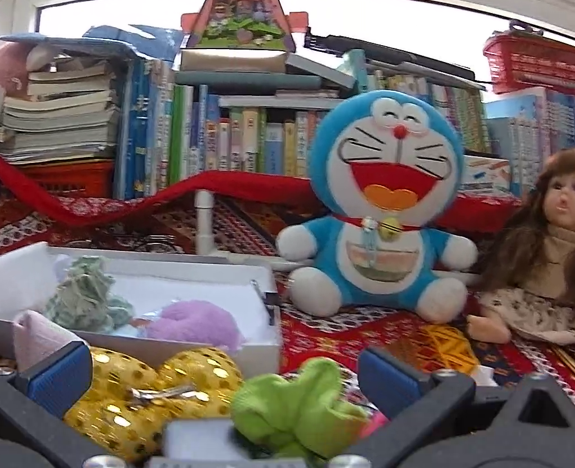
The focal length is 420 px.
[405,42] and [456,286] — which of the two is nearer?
[456,286]

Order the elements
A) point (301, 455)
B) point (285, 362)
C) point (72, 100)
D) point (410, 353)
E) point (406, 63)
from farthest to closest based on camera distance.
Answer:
1. point (406, 63)
2. point (72, 100)
3. point (410, 353)
4. point (285, 362)
5. point (301, 455)

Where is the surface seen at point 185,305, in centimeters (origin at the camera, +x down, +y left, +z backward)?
(5.8, 8.3, -33.4)

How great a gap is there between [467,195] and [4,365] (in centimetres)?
56.0

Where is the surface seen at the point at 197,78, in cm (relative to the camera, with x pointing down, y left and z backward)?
(-23.1, 12.7, -58.2)

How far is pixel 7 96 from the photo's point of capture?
541 mm

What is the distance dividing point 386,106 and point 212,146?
287 millimetres

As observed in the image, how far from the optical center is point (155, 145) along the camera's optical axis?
57.9cm

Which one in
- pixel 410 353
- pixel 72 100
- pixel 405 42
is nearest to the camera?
pixel 410 353

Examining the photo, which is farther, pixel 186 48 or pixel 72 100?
pixel 186 48

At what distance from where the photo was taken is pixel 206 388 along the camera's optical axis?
0.227 metres

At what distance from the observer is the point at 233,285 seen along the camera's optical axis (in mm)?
491

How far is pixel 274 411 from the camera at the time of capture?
182 mm

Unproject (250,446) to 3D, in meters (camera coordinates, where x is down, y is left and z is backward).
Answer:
(0.100, 0.015, -0.180)

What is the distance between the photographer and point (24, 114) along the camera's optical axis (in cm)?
53.1

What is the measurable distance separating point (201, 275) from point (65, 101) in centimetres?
33.1

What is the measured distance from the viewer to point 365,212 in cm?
42.5

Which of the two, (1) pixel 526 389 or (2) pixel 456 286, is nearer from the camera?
(1) pixel 526 389

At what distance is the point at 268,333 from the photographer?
34.9 cm

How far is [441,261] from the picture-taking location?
45.1 centimetres

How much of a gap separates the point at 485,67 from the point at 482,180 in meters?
0.310

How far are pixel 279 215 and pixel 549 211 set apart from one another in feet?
1.175

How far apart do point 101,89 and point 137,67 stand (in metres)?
0.066
